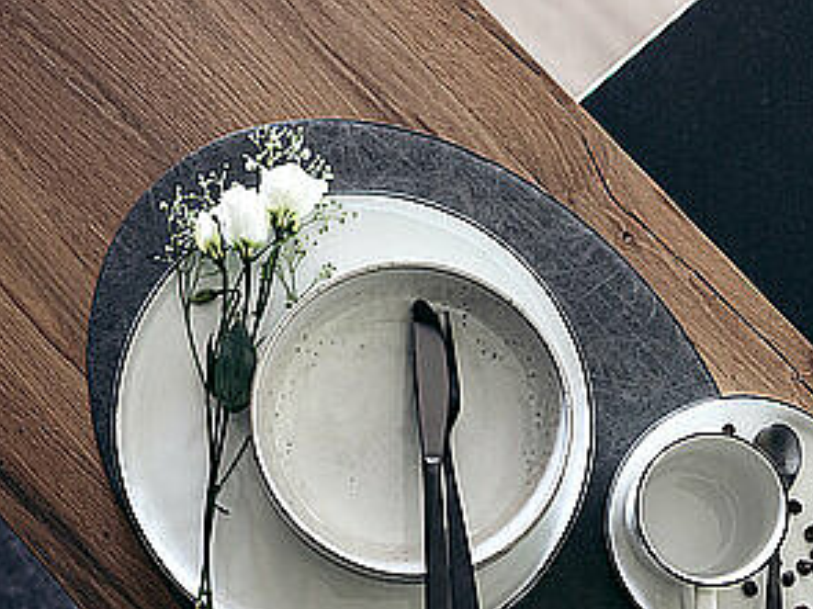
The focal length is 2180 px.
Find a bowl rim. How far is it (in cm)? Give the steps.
Location: (508, 527)
Endpoints: (254, 367), (560, 489)
Apparent span = √((560 - 254)² + (489 - 367)²) = 329 px
True span ≈ 18.2 cm
Distance from the camera = focal length · true span / apparent span = 2180 · 18.2 / 329 = 120.6 cm
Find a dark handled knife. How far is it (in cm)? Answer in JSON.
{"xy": [434, 478], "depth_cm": 118.7}
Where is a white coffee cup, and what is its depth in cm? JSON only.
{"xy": [709, 519], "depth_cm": 124.0}
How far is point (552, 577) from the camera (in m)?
1.259
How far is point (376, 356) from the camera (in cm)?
122.0
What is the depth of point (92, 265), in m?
1.278
